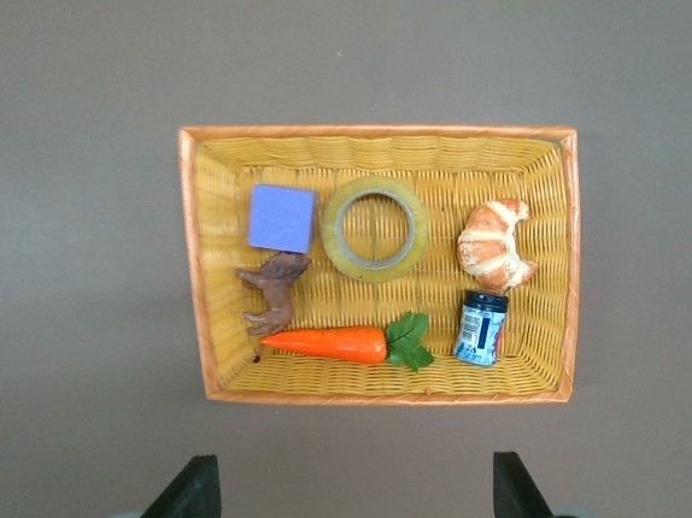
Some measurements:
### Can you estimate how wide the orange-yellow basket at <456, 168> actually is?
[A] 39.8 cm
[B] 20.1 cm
A

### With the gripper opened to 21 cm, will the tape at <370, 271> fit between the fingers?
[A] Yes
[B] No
A

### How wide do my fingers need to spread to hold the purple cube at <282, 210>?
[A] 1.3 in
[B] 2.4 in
B

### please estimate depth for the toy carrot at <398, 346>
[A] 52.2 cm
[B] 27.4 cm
A

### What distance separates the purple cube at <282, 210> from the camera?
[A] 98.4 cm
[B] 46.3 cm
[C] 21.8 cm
B

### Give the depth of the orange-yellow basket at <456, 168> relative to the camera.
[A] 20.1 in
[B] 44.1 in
A

